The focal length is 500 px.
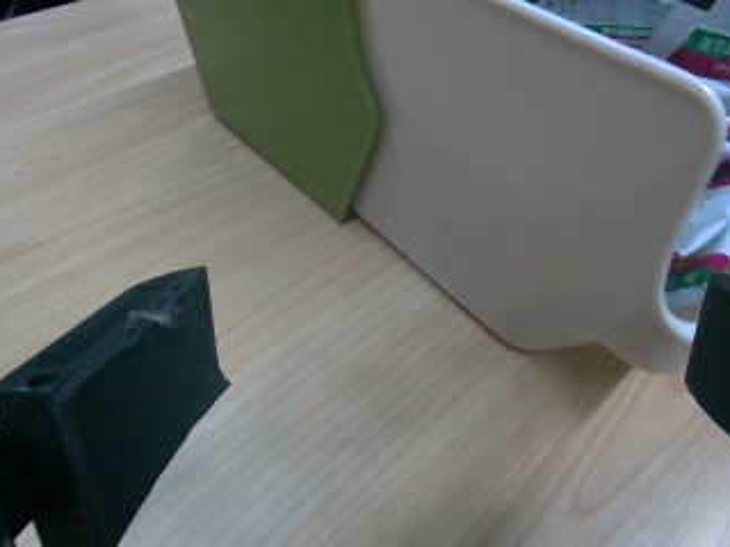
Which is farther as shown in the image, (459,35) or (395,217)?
(395,217)

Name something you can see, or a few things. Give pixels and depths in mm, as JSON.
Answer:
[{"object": "cream box", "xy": [539, 172], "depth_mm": 117}, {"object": "green sleeve", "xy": [281, 78], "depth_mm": 193}]

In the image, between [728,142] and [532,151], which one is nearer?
[532,151]

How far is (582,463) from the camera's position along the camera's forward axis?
5.82 inches

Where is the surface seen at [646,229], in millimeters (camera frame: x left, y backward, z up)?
(-60, -100, 9)

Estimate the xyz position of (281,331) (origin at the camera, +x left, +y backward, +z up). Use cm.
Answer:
(3.1, -18.7, -2.2)

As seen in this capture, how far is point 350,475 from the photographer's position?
152 millimetres

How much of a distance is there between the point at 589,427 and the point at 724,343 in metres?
0.096

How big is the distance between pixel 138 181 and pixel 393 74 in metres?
0.160

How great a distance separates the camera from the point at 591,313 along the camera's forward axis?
13.0 centimetres

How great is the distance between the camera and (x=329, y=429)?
0.530 ft

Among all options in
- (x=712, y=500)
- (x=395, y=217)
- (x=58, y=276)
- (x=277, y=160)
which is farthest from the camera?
(x=277, y=160)

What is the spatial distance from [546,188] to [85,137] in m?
0.255

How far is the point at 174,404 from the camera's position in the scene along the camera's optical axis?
3.03 inches

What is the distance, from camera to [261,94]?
21.5 centimetres

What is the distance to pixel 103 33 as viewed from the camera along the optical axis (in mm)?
356

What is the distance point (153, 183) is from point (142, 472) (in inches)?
7.97

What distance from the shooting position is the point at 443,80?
12.6 centimetres
